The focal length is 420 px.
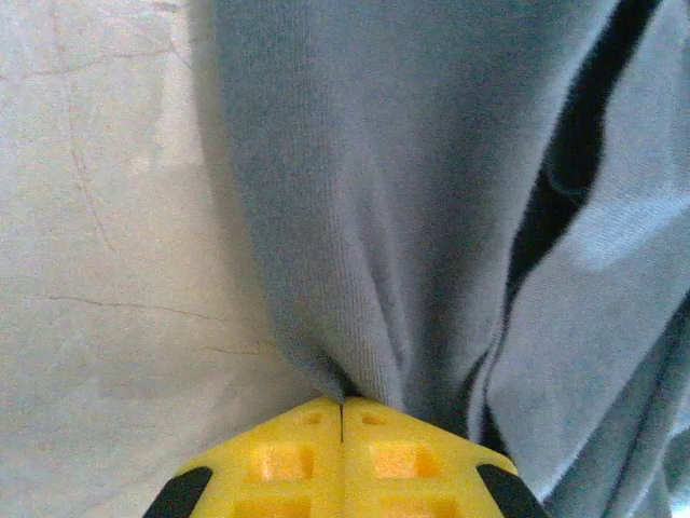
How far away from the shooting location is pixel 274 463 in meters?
0.072

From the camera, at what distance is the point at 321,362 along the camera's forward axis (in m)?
0.089

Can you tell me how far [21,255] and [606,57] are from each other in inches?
4.58

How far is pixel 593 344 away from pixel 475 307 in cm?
4.8

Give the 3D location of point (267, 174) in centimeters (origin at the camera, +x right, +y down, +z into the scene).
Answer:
(-1.3, -1.5, 7.5)

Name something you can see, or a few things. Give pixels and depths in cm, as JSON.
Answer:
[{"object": "grey cloth", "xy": [431, 216], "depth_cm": 9.4}]

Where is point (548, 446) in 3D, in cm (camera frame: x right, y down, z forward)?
(5.8, 5.2, 11.7)

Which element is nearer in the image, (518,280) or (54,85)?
(54,85)

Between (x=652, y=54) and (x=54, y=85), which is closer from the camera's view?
(x=54, y=85)

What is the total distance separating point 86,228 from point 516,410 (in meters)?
0.109

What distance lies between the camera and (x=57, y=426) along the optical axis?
0.258 feet

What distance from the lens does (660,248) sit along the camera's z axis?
11.5 cm

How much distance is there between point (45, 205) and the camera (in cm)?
6.6

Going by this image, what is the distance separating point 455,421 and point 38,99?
111mm

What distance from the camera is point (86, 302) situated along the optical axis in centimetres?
7.4

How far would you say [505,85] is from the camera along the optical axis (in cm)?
8.3

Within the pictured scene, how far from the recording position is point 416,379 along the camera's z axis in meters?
0.107
